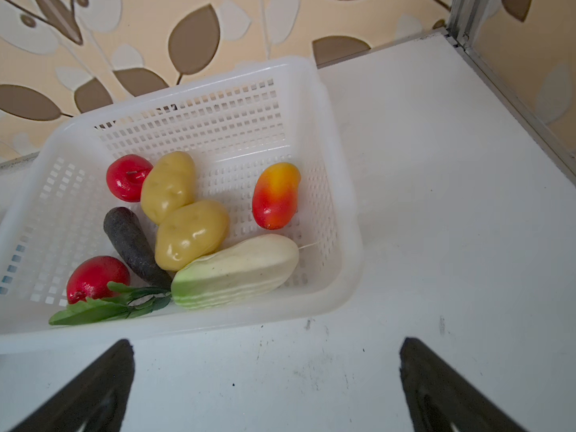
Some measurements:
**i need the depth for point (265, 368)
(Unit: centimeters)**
The camera is 26.0 centimeters from point (265, 368).

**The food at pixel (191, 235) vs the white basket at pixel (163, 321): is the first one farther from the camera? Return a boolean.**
True

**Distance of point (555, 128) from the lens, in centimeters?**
37.2 centimeters.

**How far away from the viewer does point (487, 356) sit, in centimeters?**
About 23.9 centimeters from the camera.

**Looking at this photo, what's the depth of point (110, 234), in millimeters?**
Roughly 312 millimeters from the viewpoint.

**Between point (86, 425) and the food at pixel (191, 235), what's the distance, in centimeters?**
20.4 centimeters or so.

